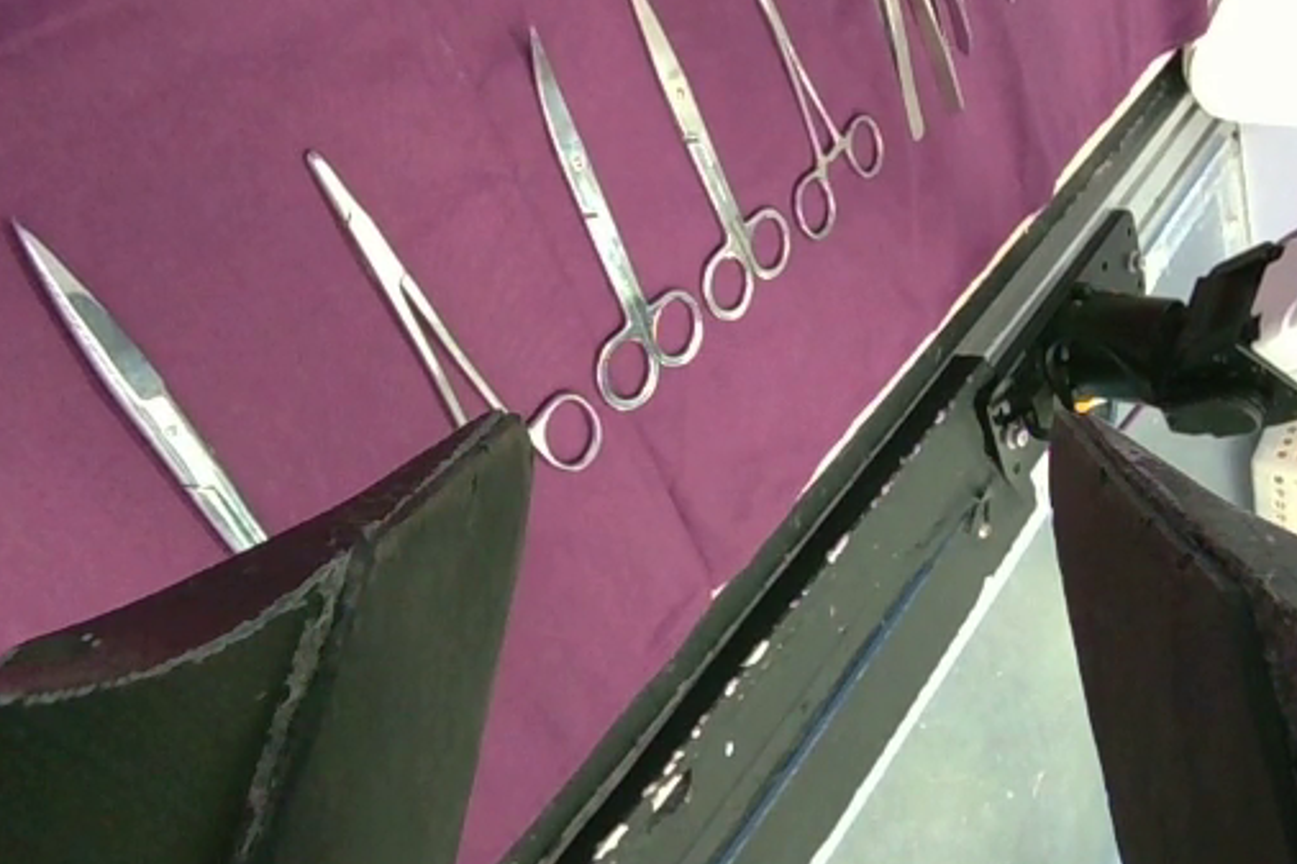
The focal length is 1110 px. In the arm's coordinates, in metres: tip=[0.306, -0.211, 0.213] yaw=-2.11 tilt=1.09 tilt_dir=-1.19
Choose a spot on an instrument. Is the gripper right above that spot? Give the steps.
Instrument: pixel (121, 365)
Spot straight below the gripper: (192, 317)
Error right in the picture ≈ -0.017 m
Error up in the picture ≈ -0.010 m
Picture right, in the arm's axes = (cos(yaw), sin(yaw)) = (cos(-2.11), sin(-2.11)) = (-0.513, -0.858)
Picture up, in the arm's axes = (-sin(yaw), cos(yaw)) = (0.858, -0.513)
Move = error right * picture right + error up * picture up = -0.017 * (-0.513, -0.858) + (-0.010) * (0.858, -0.513) = (0.000, 0.020) m
Target = tip + move = (0.306, -0.211) + (0.000, 0.020) = (0.306, -0.191) m
Length of the move = sqrt(0.000^2 + 0.020^2) = 0.02000 m
Lined up (within 0.02 m)? 0.02000 >= 0.02, so no
